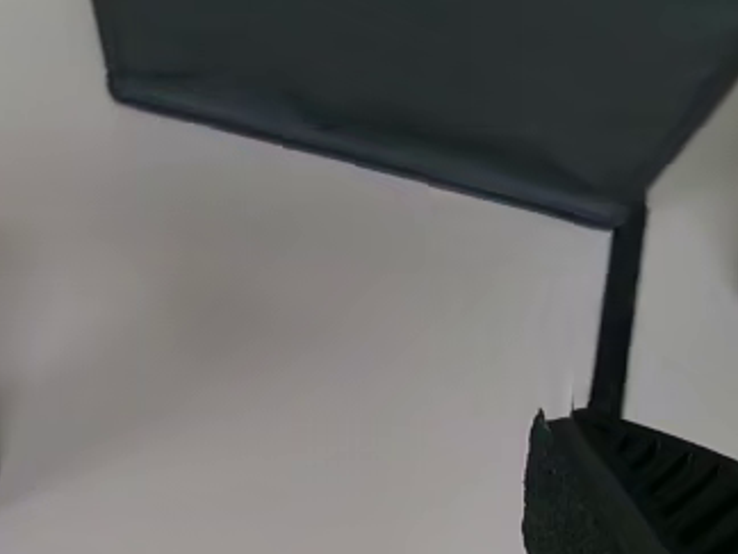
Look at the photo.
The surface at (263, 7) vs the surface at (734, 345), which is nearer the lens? The surface at (263, 7).
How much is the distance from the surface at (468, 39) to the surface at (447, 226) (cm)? 11.1 centimetres.
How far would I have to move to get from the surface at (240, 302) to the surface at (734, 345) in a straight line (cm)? 26.0 centimetres.
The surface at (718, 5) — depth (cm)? 37.2 centimetres.
